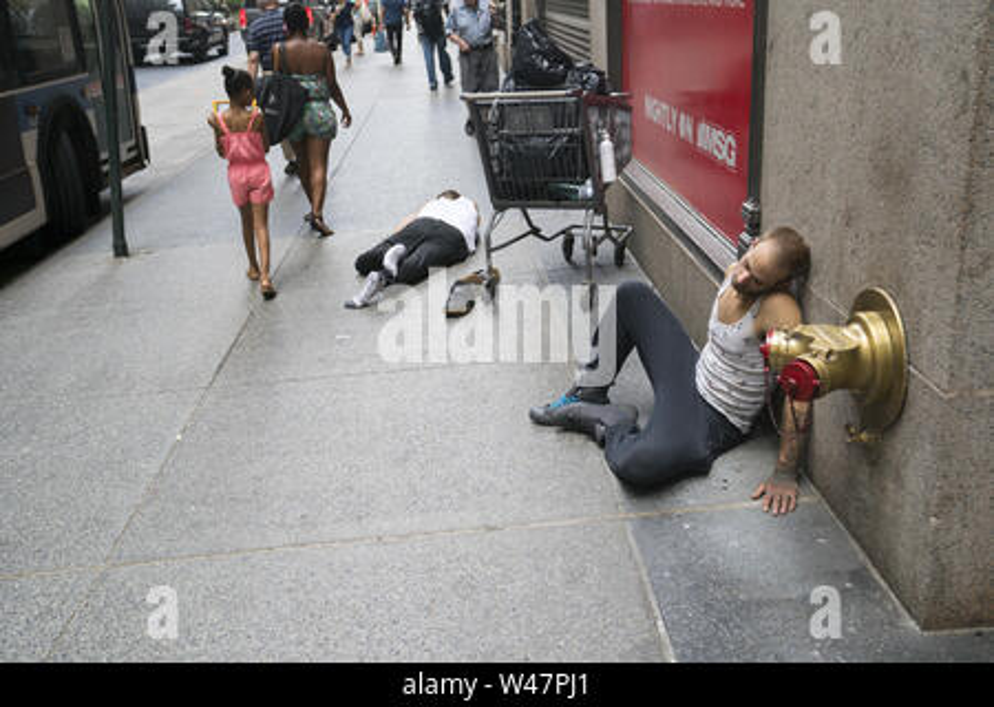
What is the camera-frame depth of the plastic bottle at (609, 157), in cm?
539.1
